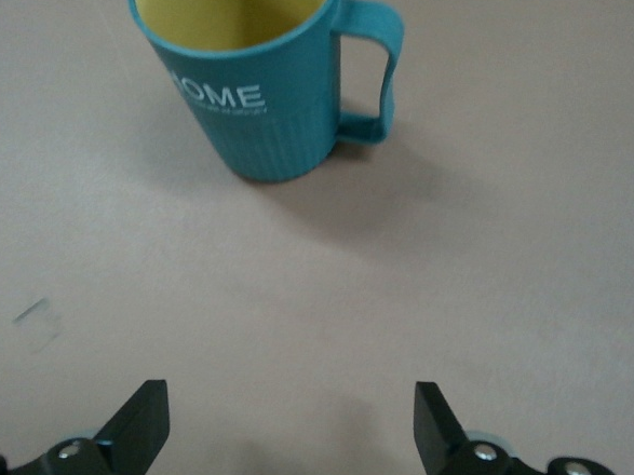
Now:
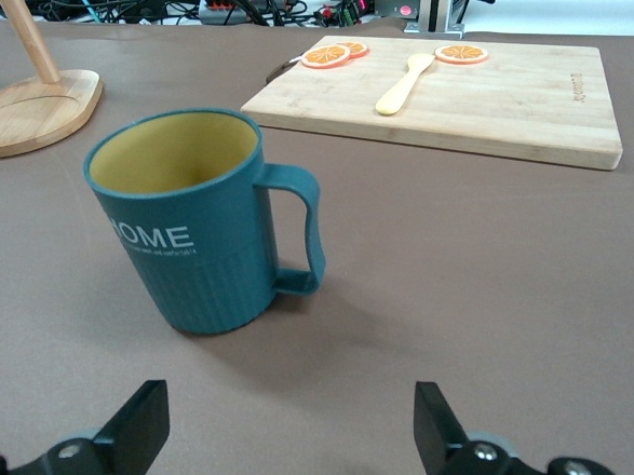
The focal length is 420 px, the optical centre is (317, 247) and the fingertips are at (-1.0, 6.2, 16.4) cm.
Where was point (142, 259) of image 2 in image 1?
[206, 114]
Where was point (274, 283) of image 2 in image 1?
[337, 130]
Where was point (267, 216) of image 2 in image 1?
[337, 61]
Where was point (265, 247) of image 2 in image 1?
[333, 97]
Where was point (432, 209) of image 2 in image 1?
[514, 35]
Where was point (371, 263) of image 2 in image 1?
[439, 105]
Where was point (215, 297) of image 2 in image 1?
[281, 150]
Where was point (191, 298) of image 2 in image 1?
[258, 152]
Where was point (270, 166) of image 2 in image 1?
[348, 4]
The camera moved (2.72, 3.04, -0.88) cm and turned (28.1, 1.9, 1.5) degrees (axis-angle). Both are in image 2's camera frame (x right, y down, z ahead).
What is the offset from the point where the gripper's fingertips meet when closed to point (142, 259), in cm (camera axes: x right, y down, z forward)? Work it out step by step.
Same point in image 1: (206, 114)
Lens distortion: small
Corrected for the turn = (206, 114) rotated by (-28.1, -1.9, -1.5) degrees = (193, 328)
Disparity in y = 328 - 259 = 69 px
Pixels from centre = 328 - 247 = 81 px
Depth = (focal length * move down - pixels from centre * move ahead) / disparity = (420 * 3.04 - 81 * (-0.88)) / 69 = (1276.8 - (-71.28)) / 69 = 1348.08 / 69 = 19.5 cm
Right of the camera = (x - centre x) * depth / focal length = (142 - 317) * 19.5 / 420 = -8.1 cm
Down from the camera = (y - centre y) * depth / focal length = (259 - 247) * 19.5 / 420 = 0.6 cm
From the fingertips = (right, down, depth) - fingertips = (-8.1, 0.6, 19.5) - (-1.0, 6.2, 16.4) = (-7.1, -5.6, 3.1) cm
Would the fingertips close on that exact spot? no
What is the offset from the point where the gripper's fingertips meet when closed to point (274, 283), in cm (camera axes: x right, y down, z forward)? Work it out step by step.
Same point in image 1: (337, 130)
Lens distortion: small
Corrected for the turn = (337, 130) rotated by (-28.1, -1.9, -1.5) degrees = (322, 340)
Disparity in y = 340 - 283 = 57 px
Pixels from centre = 340 - 247 = 93 px
Depth = (focal length * move down - pixels from centre * move ahead) / disparity = (420 * 3.04 - 93 * (-0.88)) / 57 = (1276.8 - (-81.84)) / 57 = 1358.64 / 57 = 23.8 cm
Right of the camera = (x - centre x) * depth / focal length = (274 - 317) * 23.8 / 420 = -2.4 cm
Down from the camera = (y - centre y) * depth / focal length = (283 - 247) * 23.8 / 420 = 2.0 cm
From the fingertips = (right, down, depth) - fingertips = (-2.4, 2.0, 23.8) - (-1.0, 6.2, 16.4) = (-1.4, -4.2, 7.4) cm
Would the fingertips close on that exact spot? no
